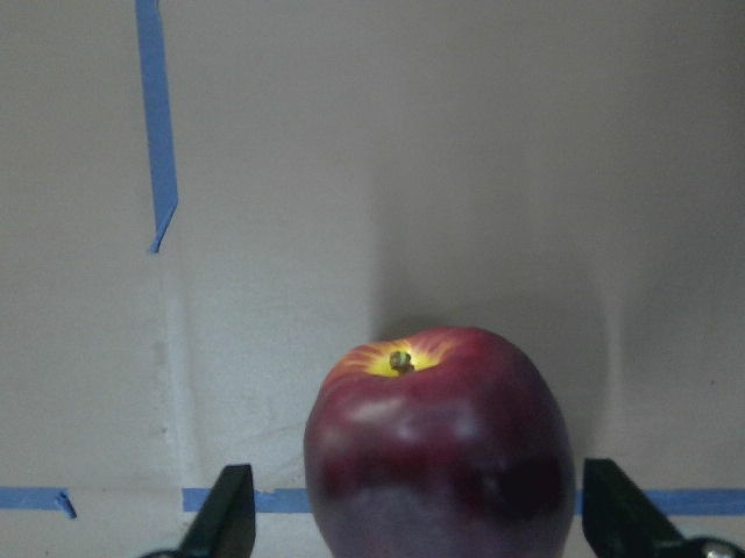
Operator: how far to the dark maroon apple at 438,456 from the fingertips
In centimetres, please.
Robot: 1.7 cm
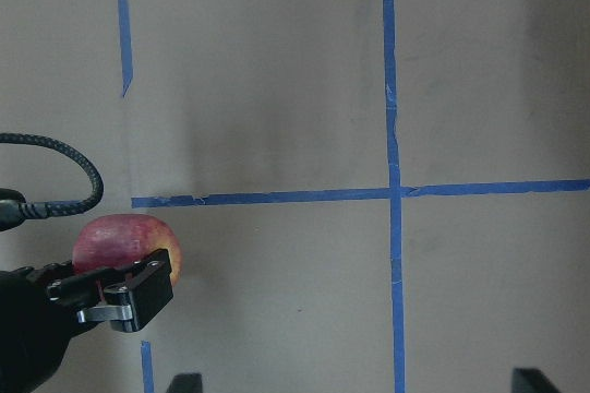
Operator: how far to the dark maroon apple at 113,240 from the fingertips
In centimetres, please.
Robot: 28.3 cm
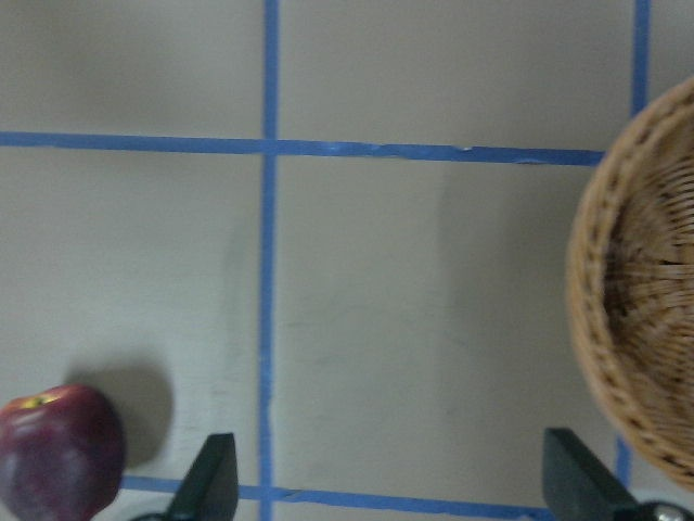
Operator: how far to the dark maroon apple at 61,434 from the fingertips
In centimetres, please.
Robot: 26.3 cm
